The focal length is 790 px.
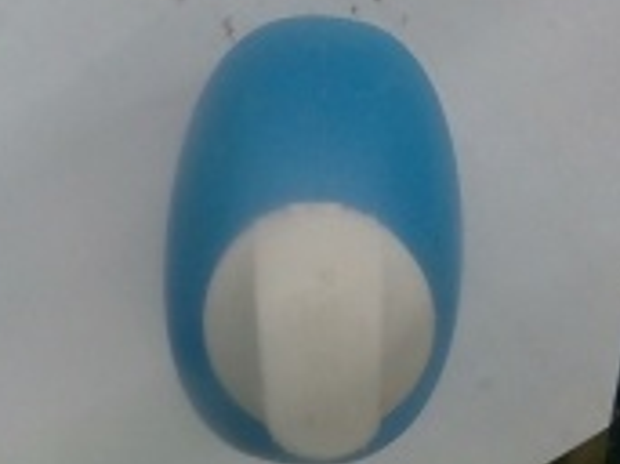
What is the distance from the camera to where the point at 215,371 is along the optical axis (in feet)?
0.369

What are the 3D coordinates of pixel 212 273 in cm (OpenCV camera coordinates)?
(-1.5, 0.6, 11.4)

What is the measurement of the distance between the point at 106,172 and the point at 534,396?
0.185 meters

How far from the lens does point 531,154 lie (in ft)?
0.993

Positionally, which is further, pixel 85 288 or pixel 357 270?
pixel 85 288

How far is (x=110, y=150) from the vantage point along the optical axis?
11.55 inches

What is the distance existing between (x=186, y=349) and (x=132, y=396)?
0.631 feet

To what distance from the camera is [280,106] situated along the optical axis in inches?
5.14

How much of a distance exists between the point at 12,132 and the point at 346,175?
0.692ft

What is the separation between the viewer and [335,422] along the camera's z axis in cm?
10.3

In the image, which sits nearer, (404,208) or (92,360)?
(404,208)

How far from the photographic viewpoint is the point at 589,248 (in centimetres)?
30.8

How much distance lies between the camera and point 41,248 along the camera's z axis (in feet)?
0.970

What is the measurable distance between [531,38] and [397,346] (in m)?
0.219

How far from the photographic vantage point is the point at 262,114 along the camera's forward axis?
0.131 meters

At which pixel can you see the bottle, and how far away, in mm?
(313, 241), 108 mm

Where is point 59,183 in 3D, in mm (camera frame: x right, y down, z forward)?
(-96, -19, 293)

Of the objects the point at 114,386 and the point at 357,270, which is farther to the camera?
the point at 114,386
